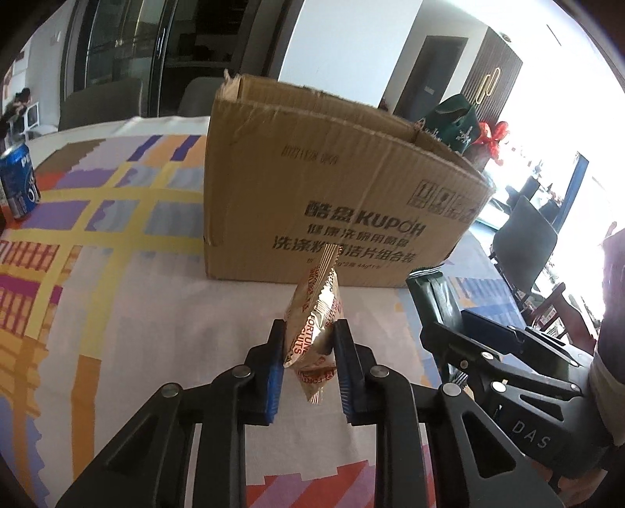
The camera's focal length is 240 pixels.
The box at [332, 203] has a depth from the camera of 0.15 m.
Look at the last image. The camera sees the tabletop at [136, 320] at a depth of 0.15 m.
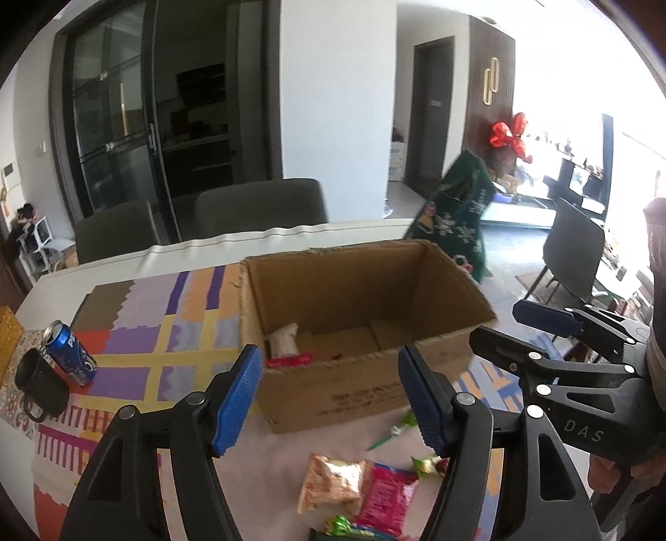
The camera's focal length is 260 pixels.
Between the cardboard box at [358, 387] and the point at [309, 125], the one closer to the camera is the cardboard box at [358, 387].
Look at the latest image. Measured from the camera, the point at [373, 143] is 1.25 m away.
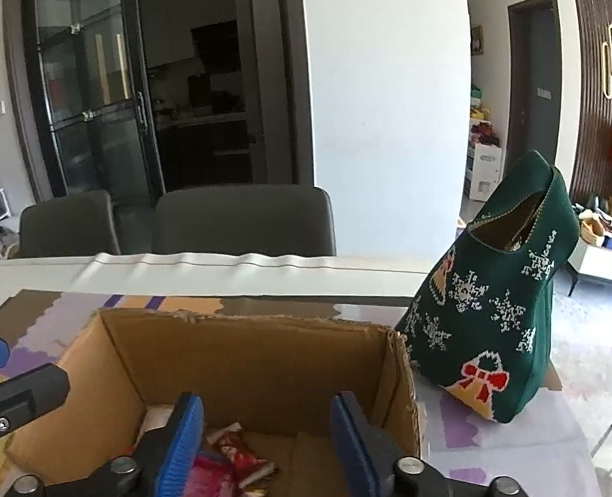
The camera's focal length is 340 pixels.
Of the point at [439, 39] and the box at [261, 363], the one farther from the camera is the point at [439, 39].
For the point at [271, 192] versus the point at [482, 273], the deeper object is the point at [271, 192].
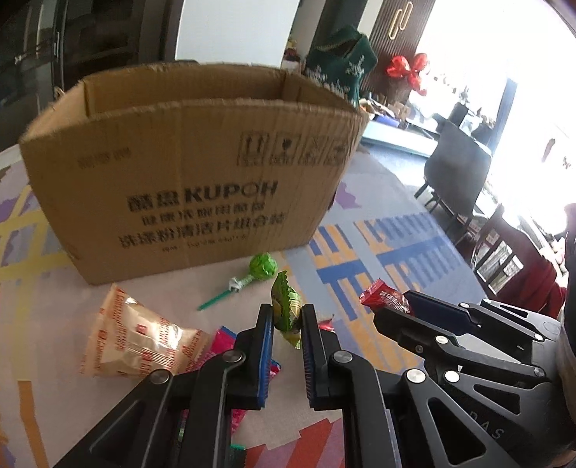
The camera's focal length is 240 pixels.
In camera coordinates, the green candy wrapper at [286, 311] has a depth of 0.12 m.
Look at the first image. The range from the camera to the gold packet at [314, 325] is 0.10 m.
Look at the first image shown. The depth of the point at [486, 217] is 2.37 m.
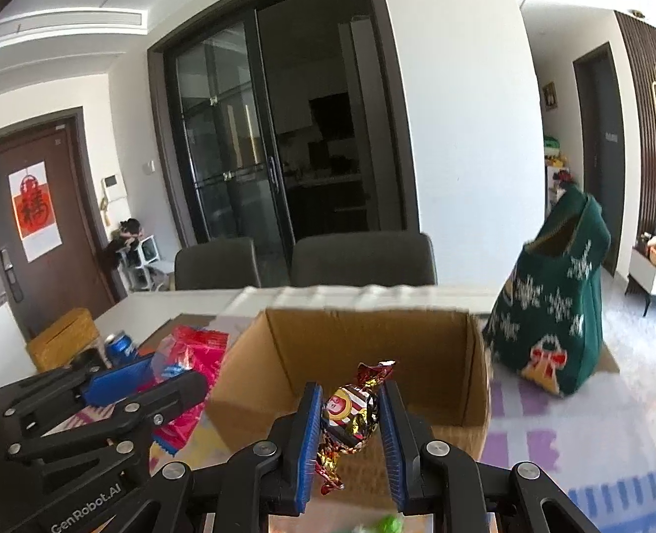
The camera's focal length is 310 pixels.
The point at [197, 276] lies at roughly 1.02 m from the camera.
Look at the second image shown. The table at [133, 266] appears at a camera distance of 0.52 m.
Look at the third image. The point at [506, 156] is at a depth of 2.90 m.
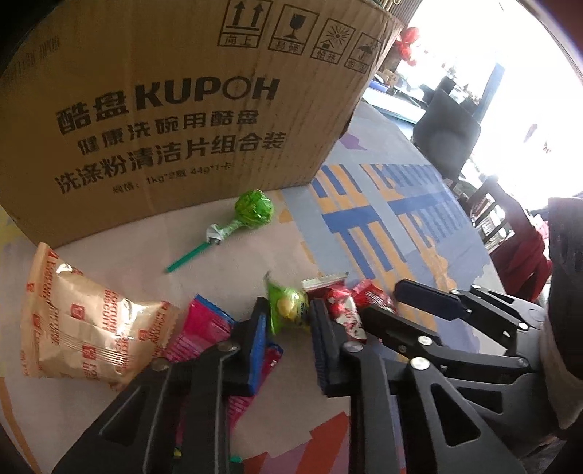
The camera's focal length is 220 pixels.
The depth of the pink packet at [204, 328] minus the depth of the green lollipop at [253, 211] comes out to -0.03 m.
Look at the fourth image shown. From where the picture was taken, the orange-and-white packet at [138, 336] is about 0.12 m away.
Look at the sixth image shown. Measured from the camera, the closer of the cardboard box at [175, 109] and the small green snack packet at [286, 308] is the cardboard box.
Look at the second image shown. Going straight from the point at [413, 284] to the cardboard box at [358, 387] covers 0.19 m.
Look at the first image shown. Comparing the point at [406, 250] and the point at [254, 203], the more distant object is the point at [406, 250].
